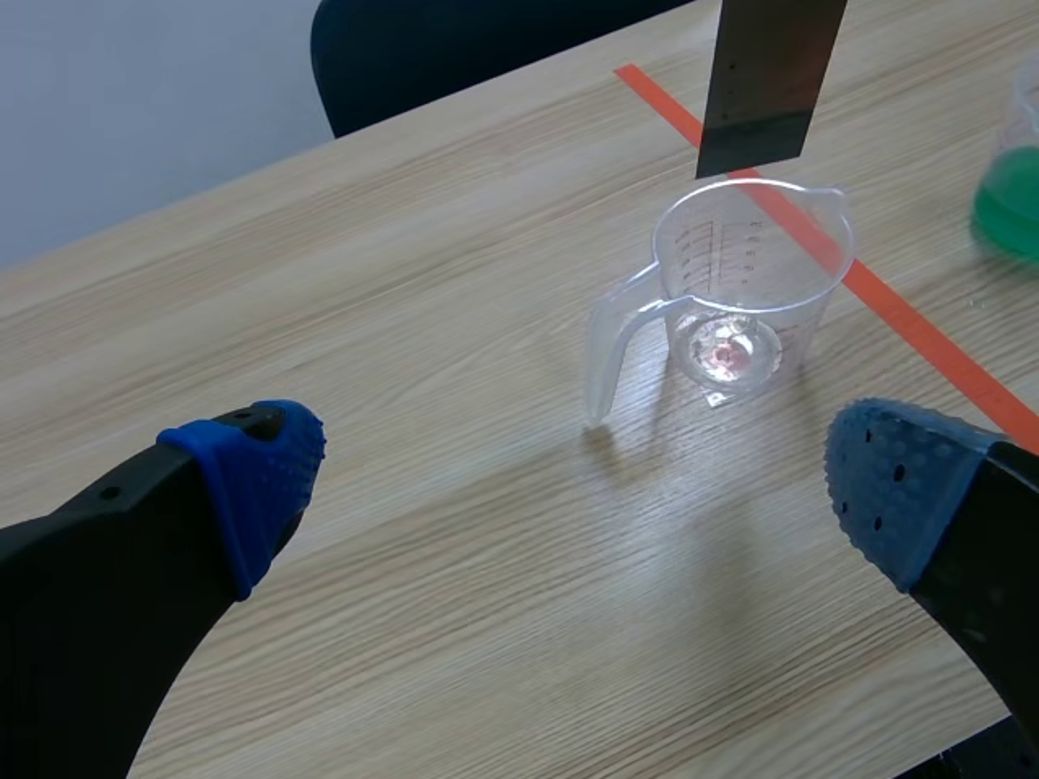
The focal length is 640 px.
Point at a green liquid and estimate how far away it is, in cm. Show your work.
Position in the image: (1008, 193)
Edge pixels: (1006, 151), (1006, 249)
Apparent size = 249 - 151 = 98 px
Real size ~ 5.5 cm
Depth = focal length * real size / apparent size = 640 * 5.5 / 98 = 35.9 cm
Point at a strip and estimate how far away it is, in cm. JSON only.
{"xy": [935, 348], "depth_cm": 35.2}
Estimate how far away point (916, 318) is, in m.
0.365
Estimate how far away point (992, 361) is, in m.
0.341
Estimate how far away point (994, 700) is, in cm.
25.6
